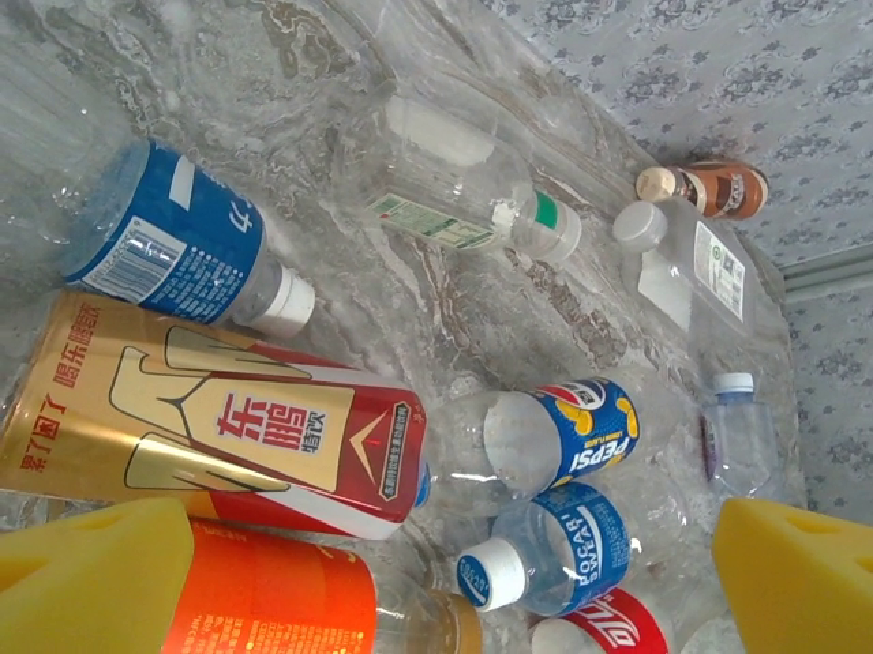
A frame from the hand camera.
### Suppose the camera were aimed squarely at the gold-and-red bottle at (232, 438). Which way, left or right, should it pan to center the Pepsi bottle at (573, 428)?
Right

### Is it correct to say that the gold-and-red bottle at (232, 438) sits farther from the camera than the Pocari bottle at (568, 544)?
No

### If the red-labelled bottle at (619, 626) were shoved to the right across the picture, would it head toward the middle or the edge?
The edge

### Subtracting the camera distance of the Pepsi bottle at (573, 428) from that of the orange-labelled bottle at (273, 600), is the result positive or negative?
Negative

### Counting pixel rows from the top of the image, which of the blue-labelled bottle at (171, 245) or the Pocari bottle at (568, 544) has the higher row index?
The Pocari bottle

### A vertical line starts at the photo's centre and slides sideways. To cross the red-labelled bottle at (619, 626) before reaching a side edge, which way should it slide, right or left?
Right

